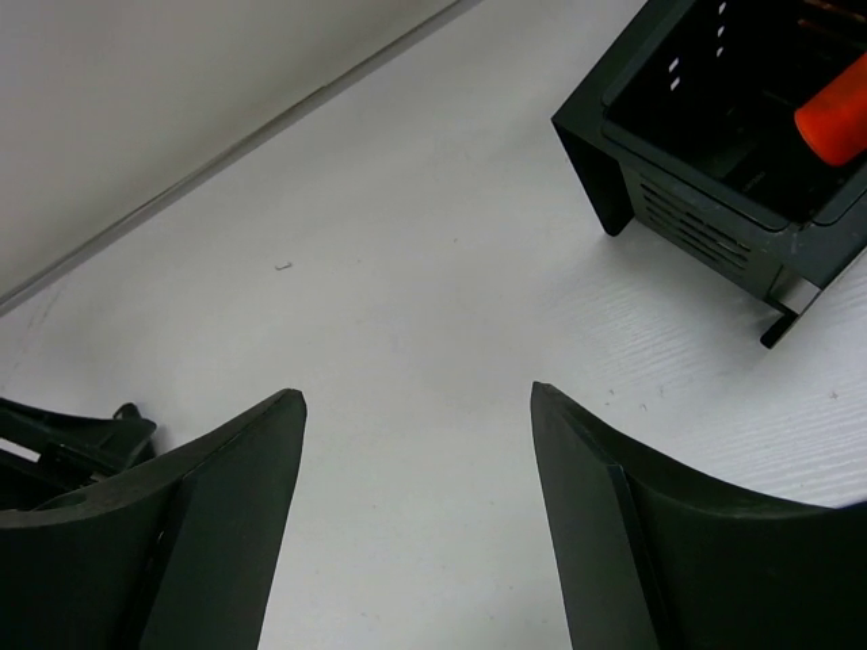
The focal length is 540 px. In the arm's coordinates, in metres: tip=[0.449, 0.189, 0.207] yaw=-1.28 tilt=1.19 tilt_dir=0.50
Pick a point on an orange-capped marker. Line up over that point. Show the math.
Orange-capped marker: pixel (832, 121)
Going straight down, the gripper lands at: (572, 434)
Error right in the image: about 0.122 m
Error up in the image: about 0.097 m
Image right, in the arm's axes = (cos(yaw), sin(yaw)) = (cos(-1.28), sin(-1.28)) = (0.287, -0.958)
Image up, in the arm's axes = (-sin(yaw), cos(yaw)) = (0.958, 0.287)
Move = error right * image right + error up * image up = 0.122 * (0.287, -0.958) + 0.097 * (0.958, 0.287) = (0.128, -0.089) m
New position = tip + move = (0.449, 0.189) + (0.128, -0.089) = (0.577, 0.100) m
Length of the move = sqrt(0.128^2 + (-0.089)^2) = 0.156 m
Lined up to begin with (within 0.02 m)? 0.156 >= 0.02, so no
